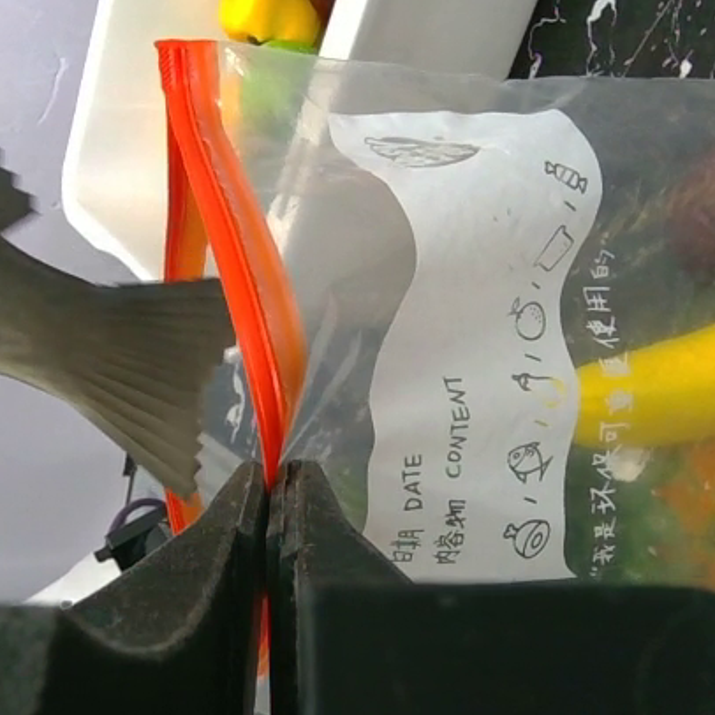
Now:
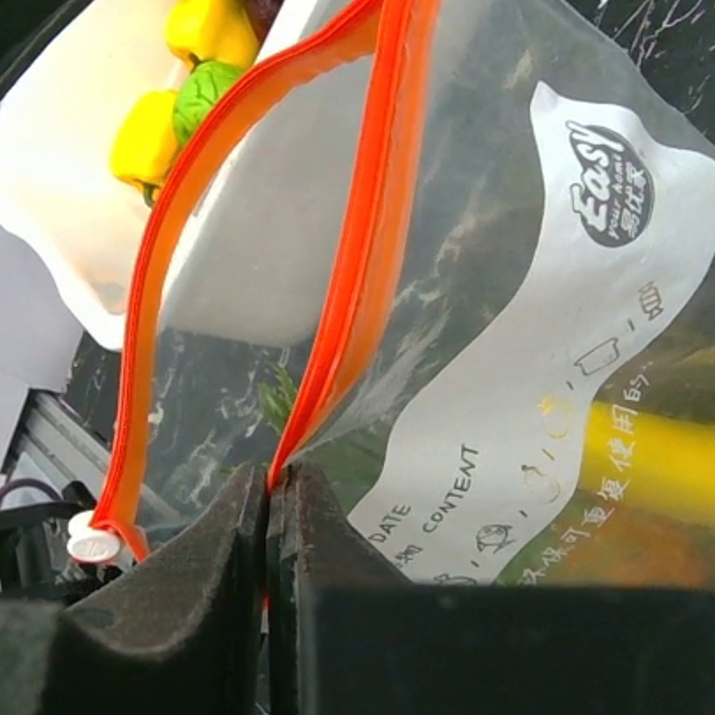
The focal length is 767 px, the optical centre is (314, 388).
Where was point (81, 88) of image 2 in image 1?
[146, 91]
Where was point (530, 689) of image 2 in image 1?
on the gripper
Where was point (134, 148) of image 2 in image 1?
hidden
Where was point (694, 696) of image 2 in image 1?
on the gripper
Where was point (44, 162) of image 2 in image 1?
[121, 172]
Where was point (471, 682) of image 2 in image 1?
on the gripper
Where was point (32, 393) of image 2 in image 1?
hidden
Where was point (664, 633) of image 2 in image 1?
on the gripper
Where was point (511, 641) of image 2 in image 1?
on the gripper
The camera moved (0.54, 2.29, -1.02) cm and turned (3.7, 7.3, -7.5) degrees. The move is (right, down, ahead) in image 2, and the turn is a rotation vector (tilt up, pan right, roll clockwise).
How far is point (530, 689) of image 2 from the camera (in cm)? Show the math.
Match in image 1: it moves with the camera, so can't triangulate
Depth ≈ 3.1 cm
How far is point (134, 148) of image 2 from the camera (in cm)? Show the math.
Match in image 1: hidden, so can't triangulate
Depth ≈ 59.7 cm
